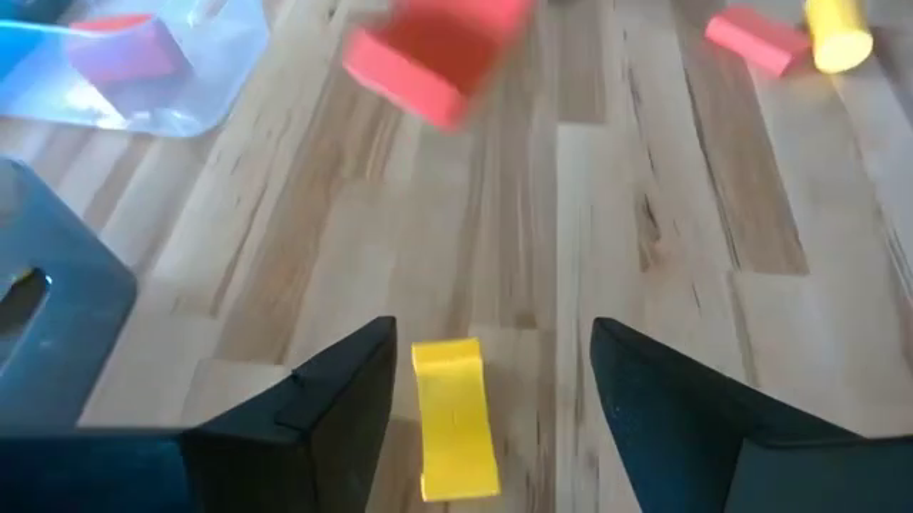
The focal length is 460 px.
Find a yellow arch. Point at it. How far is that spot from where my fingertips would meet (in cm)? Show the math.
Where the fingertips would meet: at (502, 341), depth ≈ 11.0 cm
Yellow arch: at (455, 418), depth ≈ 20.5 cm
Forward = object depth - fingertip depth = 20.5 - 11.0 = 9.5 cm
Right of the fingertips ≈ -1.2 cm
Down from the fingertips ≈ 5.1 cm
Straight-line distance = sqrt(forward^2 + right^2 + down^2) = sqrt(9.5^2 + (-1.2)^2 + 5.1^2) = 10.8 cm
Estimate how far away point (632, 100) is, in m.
0.312
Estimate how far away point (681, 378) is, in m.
0.076
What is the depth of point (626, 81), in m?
0.321
